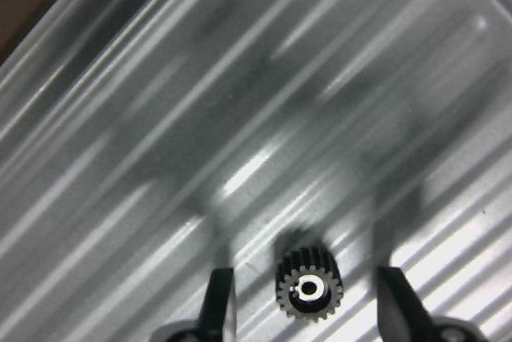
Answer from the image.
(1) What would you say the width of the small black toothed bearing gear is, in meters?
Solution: 0.021 m
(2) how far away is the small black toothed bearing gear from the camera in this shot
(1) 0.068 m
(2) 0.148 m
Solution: 2
